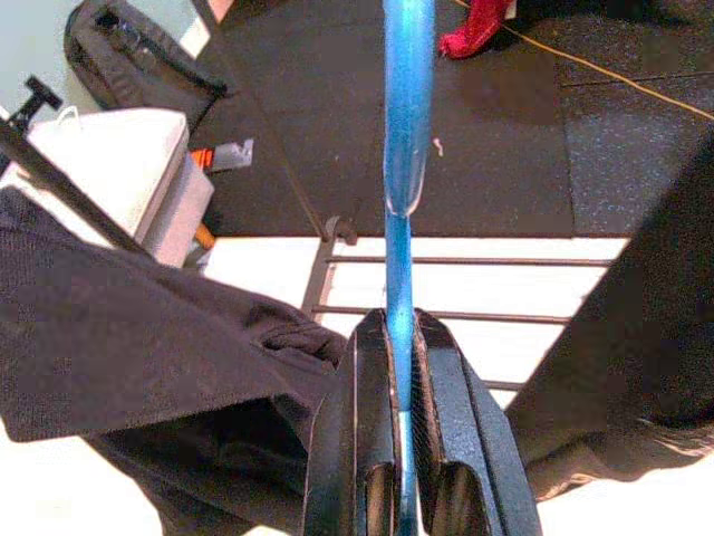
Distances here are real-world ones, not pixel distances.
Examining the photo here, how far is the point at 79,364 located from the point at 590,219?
0.95 meters

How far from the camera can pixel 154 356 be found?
144mm

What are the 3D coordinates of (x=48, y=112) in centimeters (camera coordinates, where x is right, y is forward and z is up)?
(-71.0, 104.4, 34.6)

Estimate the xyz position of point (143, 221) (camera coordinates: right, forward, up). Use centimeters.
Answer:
(-37.1, 78.9, 7.0)

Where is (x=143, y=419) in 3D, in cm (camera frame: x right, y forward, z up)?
(-6.4, 13.5, -4.7)

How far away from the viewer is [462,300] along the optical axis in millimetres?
888

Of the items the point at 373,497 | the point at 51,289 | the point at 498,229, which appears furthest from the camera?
the point at 498,229

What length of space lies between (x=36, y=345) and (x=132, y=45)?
1.34m

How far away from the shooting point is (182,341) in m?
0.15

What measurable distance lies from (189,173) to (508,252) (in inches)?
26.61

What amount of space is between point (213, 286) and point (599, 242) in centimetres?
85.0

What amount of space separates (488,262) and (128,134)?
2.446 feet

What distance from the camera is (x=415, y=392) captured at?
8.1 centimetres

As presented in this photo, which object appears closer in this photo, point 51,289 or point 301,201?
point 51,289

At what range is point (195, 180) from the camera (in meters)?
0.96

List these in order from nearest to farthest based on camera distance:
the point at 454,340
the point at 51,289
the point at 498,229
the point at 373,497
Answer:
the point at 373,497 → the point at 454,340 → the point at 51,289 → the point at 498,229

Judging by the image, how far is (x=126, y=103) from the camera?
123.0 cm

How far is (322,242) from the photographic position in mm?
883

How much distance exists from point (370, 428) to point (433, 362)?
0.02m

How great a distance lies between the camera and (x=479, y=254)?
3.065ft

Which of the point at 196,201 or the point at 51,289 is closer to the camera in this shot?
the point at 51,289

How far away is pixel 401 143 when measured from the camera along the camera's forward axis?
7.2 centimetres

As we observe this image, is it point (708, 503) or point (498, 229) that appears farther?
point (498, 229)
